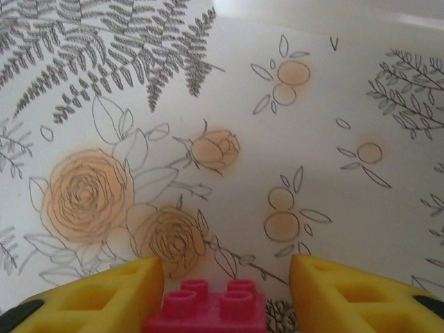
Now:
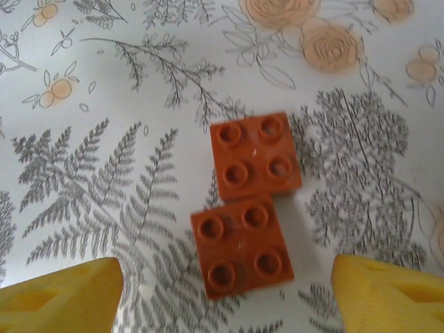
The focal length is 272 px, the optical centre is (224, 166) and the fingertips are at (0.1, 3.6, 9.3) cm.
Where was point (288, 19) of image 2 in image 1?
[107, 220]
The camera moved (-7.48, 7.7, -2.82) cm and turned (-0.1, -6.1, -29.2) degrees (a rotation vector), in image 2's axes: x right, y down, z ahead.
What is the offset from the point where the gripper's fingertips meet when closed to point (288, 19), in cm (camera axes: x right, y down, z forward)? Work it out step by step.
Same point in image 1: (107, 220)
Lens distortion: small
With the camera's turn undone = (107, 220) rotated by (0.1, 6.1, 29.2) degrees = (128, 163)
Disparity in x = 128 − 288 = -160 px
Pixels from centre = 128 − 224 = -96 px
Depth = (focal length × move right − pixels from centre × move ahead) / disparity = (272 × (-7.48) − (-96) × (-2.82)) / (-160) = (-2034.56 − 270.72) / (-160) = -2305.28 / (-160) = 14.4 cm
Right of the camera ≈ 3.5 cm
Down from the camera ≈ -7.9 cm
From the fingertips = (right, down, depth) − fingertips = (3.5, -7.9, 14.4) − (0.1, 3.6, 9.3) = (3.4, -11.5, 5.1) cm
Between the fingers? no
